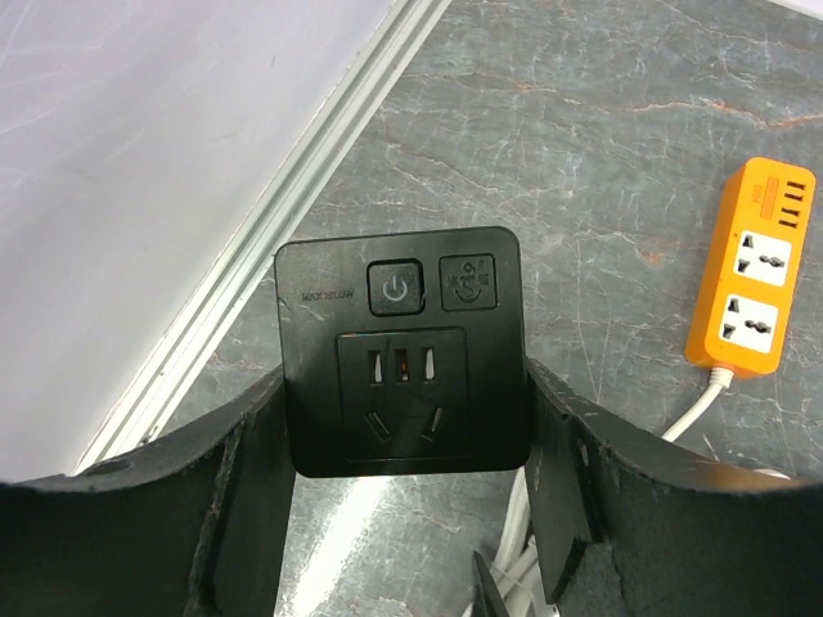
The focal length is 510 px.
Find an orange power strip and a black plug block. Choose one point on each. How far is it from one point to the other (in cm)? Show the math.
Orange power strip: at (747, 289), depth: about 34.3 cm
Black plug block: at (404, 359), depth: about 12.2 cm
Gap in the image plane: about 23.1 cm
Depth gap = 34.3 - 12.2 = 22.1 cm
Total distance = sqrt(gap in the image plane^2 + depth gap^2) = sqrt(23.1^2 + 22.1^2) = 32.0 cm
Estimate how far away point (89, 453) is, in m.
0.412
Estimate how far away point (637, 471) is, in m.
0.070
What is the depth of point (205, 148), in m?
0.383
